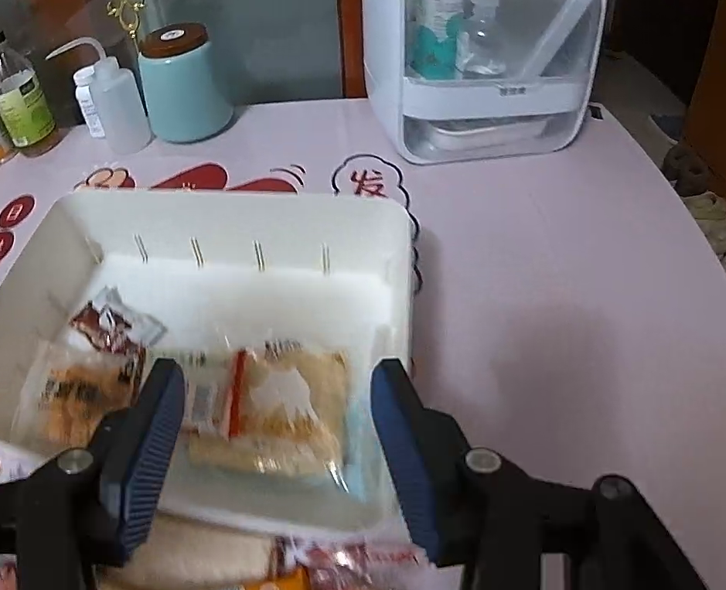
> At what distance from the camera does the spot at pixel (86, 486) appear in cm? Leave out the unit.
6.8
> Tell me the distance from the camera to the spot at pixel (245, 311). [cm] Leave out the unit.
38.5
> What's the camera depth reading for the spot at pixel (380, 8) in cm? Leave out the unit.
38.6
> What's the spatial distance between the spot at pixel (380, 8) and the spot at pixel (57, 238) in cm? Leave out the unit.
36.7
> How much farther into the scene does the spot at pixel (574, 132) lie than the spot at pixel (57, 238) in cm? Leave out the unit.
15.7
> How much distance separates the camera from the spot at pixel (256, 32) in cm? Leave out the unit.
55.0
